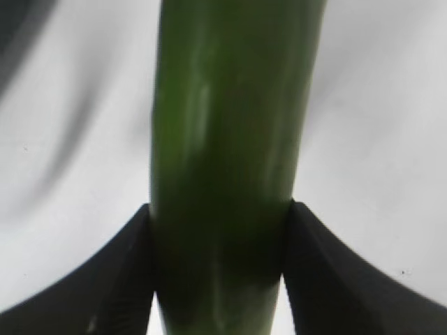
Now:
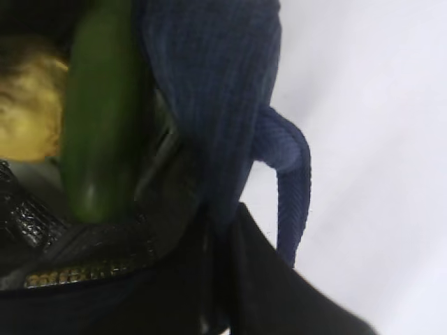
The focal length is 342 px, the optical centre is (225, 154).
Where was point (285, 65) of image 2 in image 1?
[331, 44]
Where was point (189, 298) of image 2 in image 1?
on the gripper
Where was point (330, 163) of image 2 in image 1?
[434, 189]
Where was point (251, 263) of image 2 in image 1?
on the gripper
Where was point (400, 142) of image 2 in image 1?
out of view
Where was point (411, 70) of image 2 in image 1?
out of view
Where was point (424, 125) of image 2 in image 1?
out of view
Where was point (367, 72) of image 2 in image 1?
out of view
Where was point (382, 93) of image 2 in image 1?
out of view
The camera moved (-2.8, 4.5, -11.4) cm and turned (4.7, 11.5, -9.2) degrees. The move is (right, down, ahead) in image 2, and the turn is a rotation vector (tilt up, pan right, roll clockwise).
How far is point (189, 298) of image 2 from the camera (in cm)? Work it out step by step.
Same point in image 1: it moves with the camera, so can't triangulate
Depth by eye ≈ 6.6 cm
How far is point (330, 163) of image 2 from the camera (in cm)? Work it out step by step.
Same point in image 1: (434, 189)
Lens distortion: small
Without the rotation = (434, 189) rotated by (-4.7, -11.5, 9.2) degrees = (342, 238)
Disparity in y = 238 − 163 = 75 px
Pixels from centre = 238 − 154 = 84 px
Depth = (focal length × move down − pixels from centre × move ahead) ÷ disparity = (342 × 4.5 − 84 × (-11.4)) ÷ 75 = (1539 − (-957.6)) ÷ 75 = 2496.6 ÷ 75 = 33.3 cm
